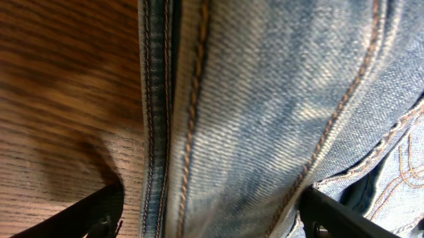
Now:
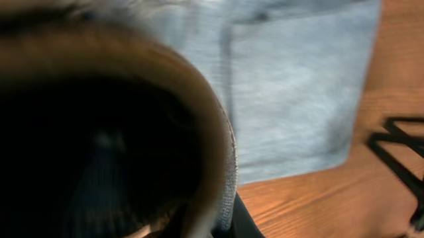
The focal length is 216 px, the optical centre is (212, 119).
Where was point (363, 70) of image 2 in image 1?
out of view
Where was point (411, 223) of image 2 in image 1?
out of view
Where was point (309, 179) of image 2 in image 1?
out of view
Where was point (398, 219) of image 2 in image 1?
out of view
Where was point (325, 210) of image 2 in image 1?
out of view
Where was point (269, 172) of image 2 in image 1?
out of view
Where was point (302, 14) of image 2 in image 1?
out of view
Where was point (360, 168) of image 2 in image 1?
out of view
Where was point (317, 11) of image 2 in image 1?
out of view
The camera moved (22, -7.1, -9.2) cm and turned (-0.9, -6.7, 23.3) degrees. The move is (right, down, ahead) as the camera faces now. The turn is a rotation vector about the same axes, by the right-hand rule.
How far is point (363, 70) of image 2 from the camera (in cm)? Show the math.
Same point in image 1: out of view, so can't triangulate
Depth by eye ≈ 31.1 cm
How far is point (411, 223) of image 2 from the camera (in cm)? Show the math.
Same point in image 1: out of view, so can't triangulate
Depth by eye ≈ 51.5 cm
